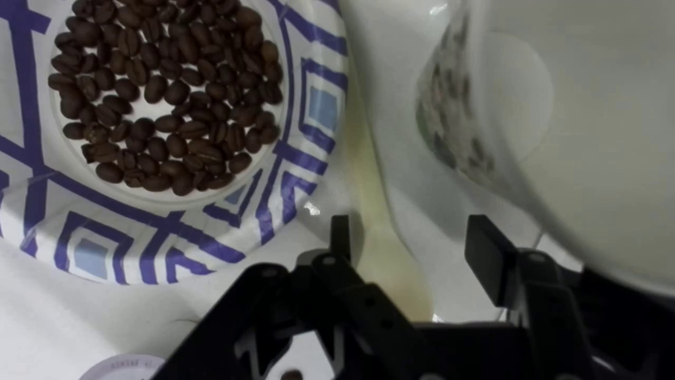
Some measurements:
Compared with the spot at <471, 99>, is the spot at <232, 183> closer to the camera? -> No
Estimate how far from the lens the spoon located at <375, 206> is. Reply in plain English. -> About 174 mm from the camera.
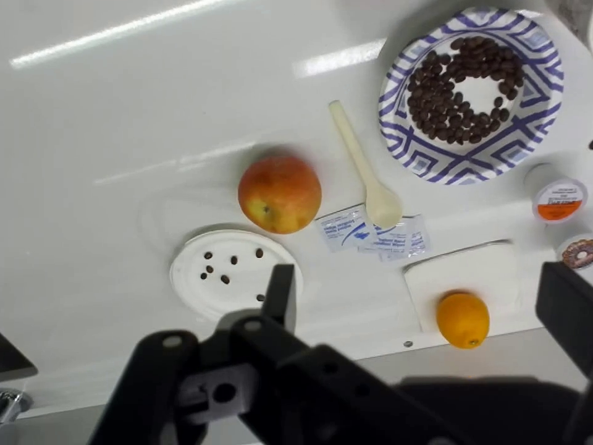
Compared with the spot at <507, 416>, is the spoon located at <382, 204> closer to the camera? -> No
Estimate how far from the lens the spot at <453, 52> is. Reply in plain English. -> About 377 mm from the camera.
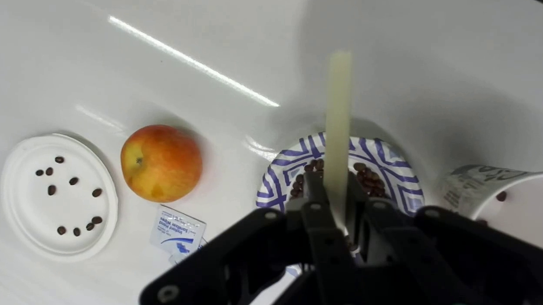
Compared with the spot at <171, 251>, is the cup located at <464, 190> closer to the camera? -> Yes
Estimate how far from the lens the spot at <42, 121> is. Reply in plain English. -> About 381 mm from the camera.
